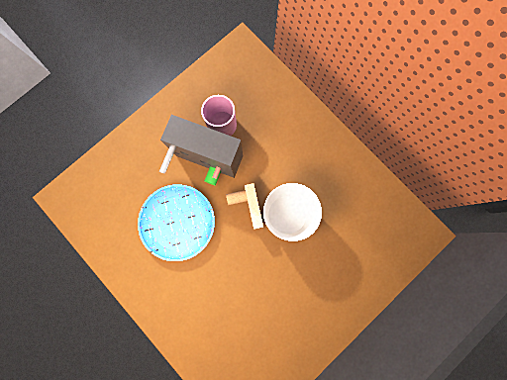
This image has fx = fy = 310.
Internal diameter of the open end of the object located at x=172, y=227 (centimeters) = 18.1
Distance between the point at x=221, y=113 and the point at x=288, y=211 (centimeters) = 31.5
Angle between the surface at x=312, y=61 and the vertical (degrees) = 0
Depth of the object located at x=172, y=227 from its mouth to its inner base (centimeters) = 1.9
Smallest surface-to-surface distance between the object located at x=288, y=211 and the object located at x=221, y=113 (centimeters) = 19.0
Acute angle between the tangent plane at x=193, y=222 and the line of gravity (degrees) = 90
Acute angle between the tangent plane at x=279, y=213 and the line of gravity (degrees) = 90
